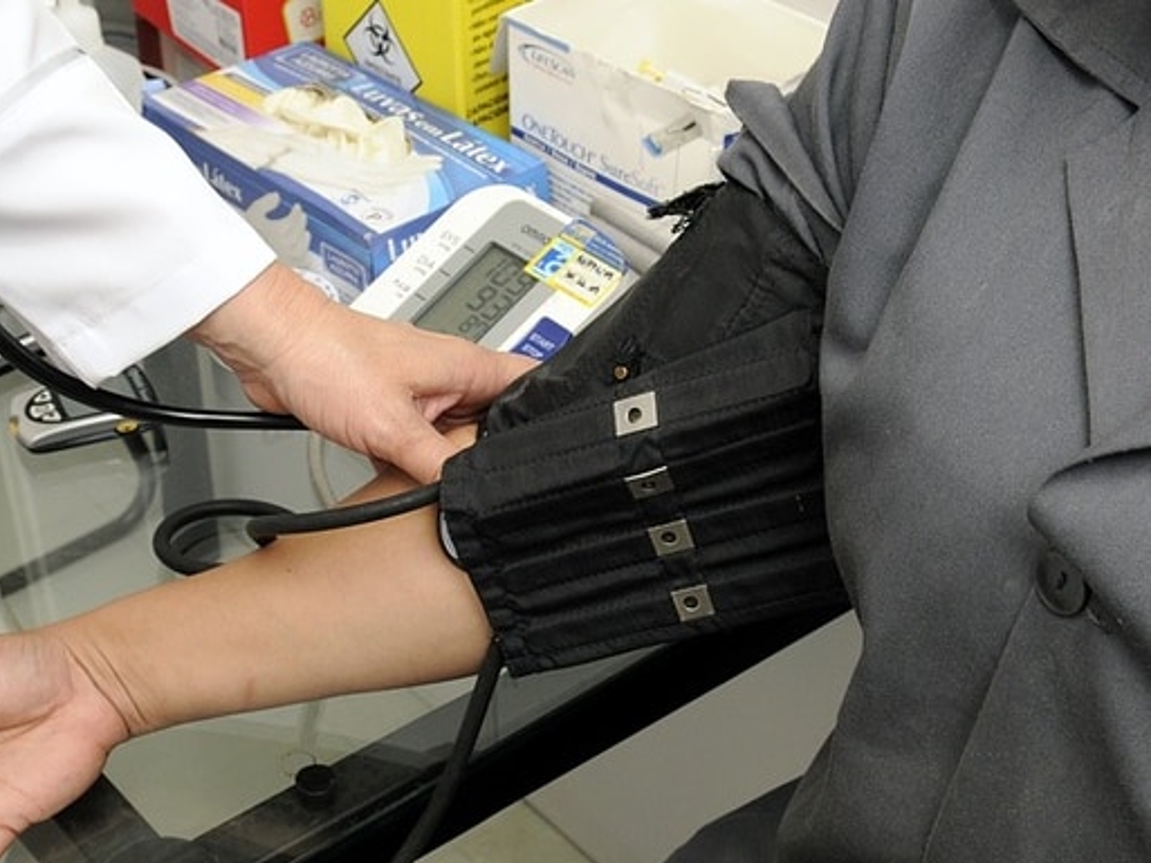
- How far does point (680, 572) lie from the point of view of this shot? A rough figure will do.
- 124cm
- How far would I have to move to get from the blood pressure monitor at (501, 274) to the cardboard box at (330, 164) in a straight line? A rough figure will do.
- 14cm
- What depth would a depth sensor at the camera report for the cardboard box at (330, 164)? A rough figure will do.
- 153cm
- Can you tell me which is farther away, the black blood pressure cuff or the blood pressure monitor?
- The blood pressure monitor
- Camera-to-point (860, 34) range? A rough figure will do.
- 118cm
